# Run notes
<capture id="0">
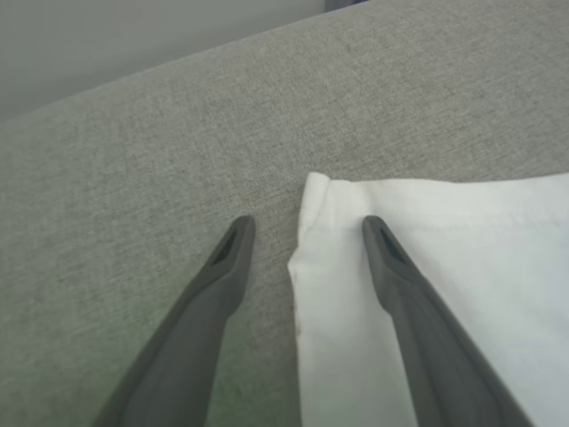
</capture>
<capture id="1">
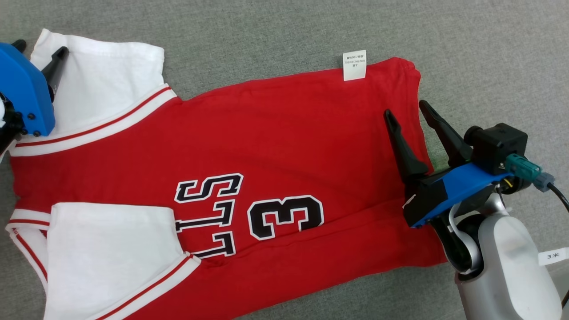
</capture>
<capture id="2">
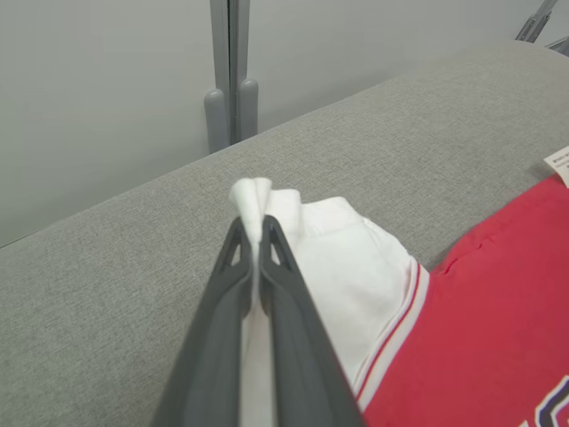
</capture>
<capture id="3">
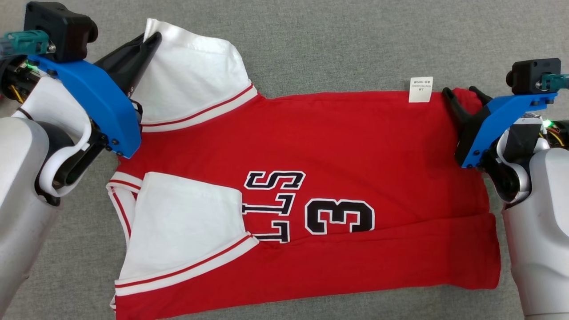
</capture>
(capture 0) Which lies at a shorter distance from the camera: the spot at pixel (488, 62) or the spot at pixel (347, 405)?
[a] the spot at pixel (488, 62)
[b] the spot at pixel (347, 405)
b
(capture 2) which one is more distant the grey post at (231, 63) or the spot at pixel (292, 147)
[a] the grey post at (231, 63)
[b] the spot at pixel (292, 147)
a
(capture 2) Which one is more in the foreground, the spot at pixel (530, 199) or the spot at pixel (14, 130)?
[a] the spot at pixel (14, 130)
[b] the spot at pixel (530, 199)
b
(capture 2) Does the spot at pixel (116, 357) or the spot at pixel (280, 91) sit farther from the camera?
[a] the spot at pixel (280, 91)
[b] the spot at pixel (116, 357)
a
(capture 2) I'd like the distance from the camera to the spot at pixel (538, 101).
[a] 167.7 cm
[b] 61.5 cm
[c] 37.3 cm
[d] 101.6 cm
c
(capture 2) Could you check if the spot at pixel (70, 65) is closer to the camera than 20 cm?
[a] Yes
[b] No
b
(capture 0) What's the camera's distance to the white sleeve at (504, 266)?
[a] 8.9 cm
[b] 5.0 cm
a
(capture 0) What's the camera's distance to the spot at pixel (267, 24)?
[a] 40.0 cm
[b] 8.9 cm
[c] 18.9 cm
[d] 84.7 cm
a
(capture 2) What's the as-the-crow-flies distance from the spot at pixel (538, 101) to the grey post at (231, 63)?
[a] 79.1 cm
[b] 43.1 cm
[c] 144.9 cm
b
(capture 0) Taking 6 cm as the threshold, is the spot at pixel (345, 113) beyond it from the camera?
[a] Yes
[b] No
a
